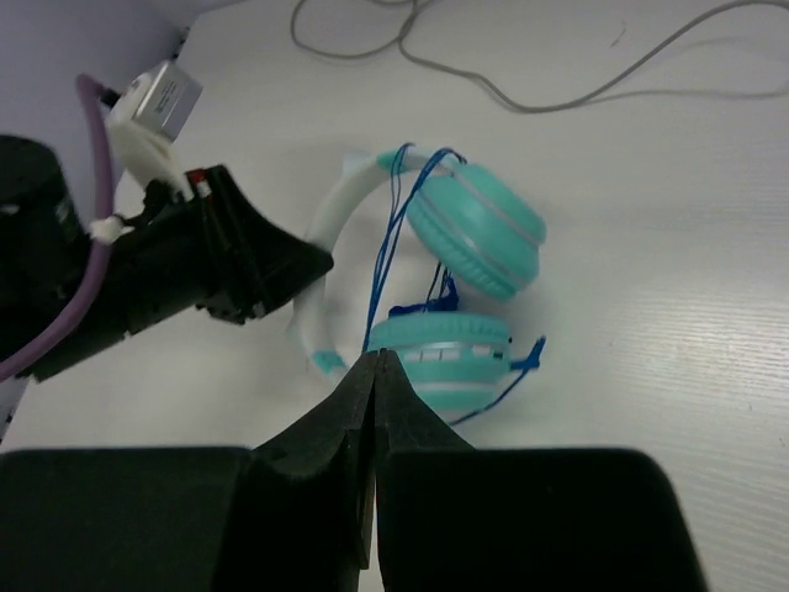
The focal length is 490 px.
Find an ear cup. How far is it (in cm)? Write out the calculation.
Pixel: (453, 354)
Opposite edges: (436, 312), (442, 409)
Size in the image = sqrt((442 - 436)^2 + (409 - 312)^2) = 97 px
Real size: about 5.6 cm
Depth = focal length * real size / size in the image = 490 * 5.6 / 97 = 28.3 cm
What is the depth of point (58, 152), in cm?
68.2
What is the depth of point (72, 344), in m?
0.246
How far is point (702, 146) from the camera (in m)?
0.346
